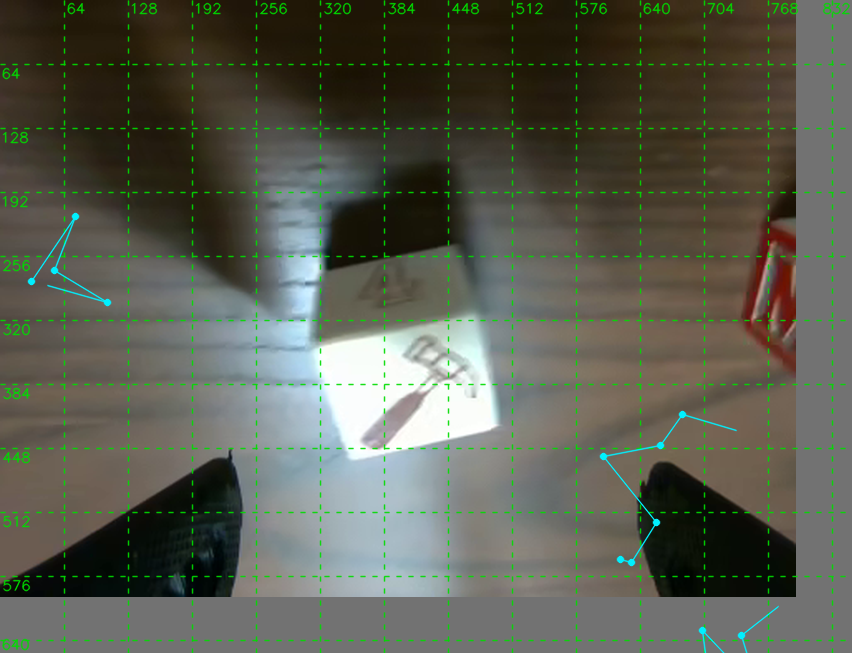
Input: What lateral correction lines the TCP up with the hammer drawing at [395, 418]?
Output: Left 0.8 cm
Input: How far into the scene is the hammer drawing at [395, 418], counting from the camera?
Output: 10.1 cm
